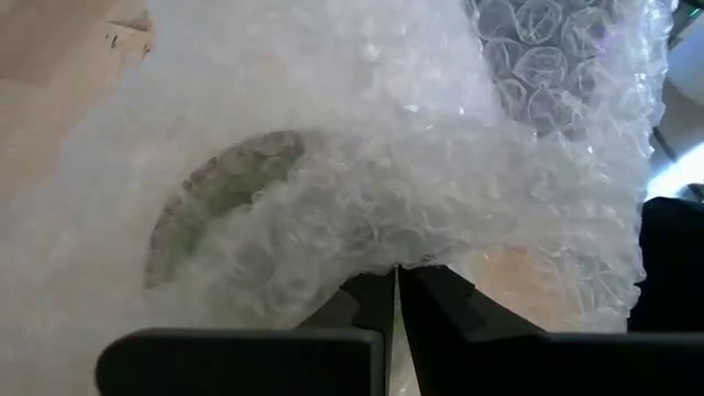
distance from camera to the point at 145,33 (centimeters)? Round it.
The point at 145,33 sits about 28 centimeters away.
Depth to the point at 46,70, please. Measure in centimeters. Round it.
The camera is 23 centimeters from the point at 46,70.
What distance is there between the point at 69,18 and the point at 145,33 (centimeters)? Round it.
About 5 centimeters apart.
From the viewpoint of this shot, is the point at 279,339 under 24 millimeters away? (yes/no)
no
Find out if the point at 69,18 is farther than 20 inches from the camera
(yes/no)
no
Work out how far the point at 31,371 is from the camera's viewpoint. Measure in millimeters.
Roughly 149 millimeters from the viewpoint.
